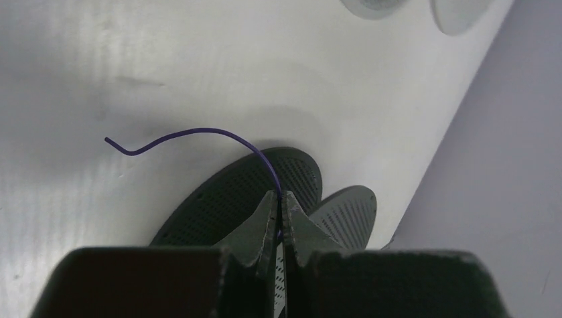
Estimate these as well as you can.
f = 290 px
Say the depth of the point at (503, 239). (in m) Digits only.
0.629
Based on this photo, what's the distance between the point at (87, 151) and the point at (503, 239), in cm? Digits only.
78.9
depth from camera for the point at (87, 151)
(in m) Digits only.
0.123
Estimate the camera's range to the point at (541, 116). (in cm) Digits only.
56.2
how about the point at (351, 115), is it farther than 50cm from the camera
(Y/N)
N.
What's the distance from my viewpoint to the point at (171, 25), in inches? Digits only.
4.9
